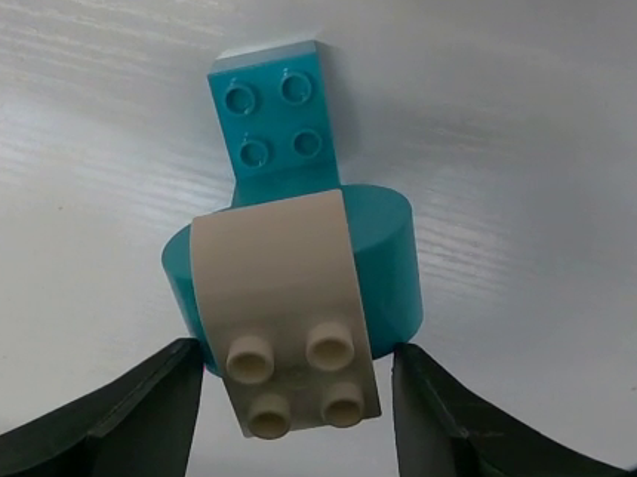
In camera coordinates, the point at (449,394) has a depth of 102 millimetres.
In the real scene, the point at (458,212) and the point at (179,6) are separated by 113 millimetres, point to point.
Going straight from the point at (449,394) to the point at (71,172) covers 151 millimetres.
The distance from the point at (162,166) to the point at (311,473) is 164 millimetres.
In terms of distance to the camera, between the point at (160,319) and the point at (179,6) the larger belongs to the point at (160,319).
